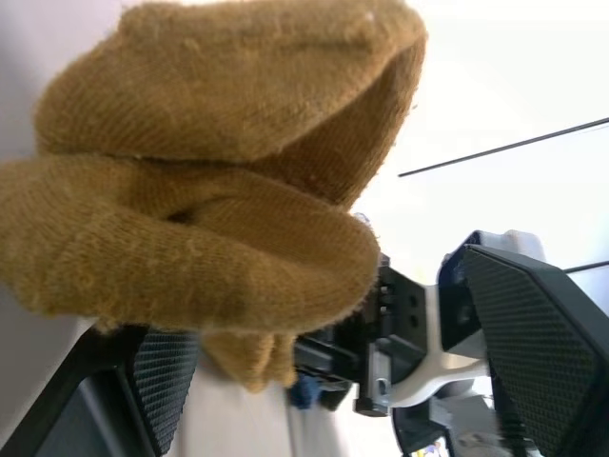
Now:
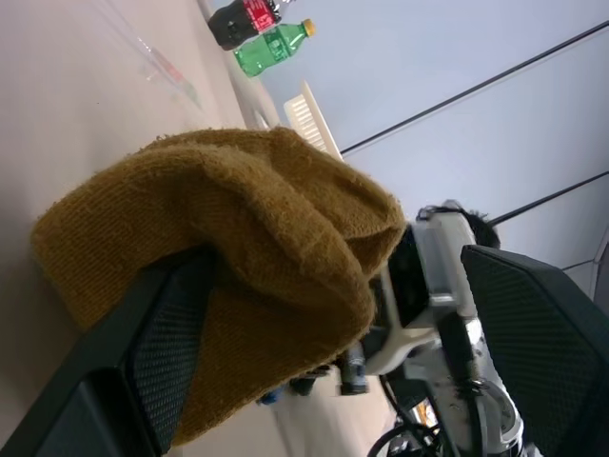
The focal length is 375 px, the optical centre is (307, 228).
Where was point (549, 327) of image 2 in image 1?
on the gripper
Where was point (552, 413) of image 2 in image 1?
on the gripper
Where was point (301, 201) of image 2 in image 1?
moved
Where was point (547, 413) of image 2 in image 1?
on the gripper
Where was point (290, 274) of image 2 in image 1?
moved
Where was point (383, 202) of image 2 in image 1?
moved
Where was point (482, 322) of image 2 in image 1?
on the gripper
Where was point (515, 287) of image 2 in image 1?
on the gripper
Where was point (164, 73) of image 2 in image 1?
hidden
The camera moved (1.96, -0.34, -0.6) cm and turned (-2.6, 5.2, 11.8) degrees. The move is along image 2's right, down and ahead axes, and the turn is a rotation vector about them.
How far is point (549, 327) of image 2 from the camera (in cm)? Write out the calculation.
Same point in image 1: it moves with the camera, so can't triangulate
Estimated depth ≈ 6.6 cm
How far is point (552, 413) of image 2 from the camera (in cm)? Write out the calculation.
Same point in image 1: it moves with the camera, so can't triangulate
Estimated depth ≈ 6.6 cm
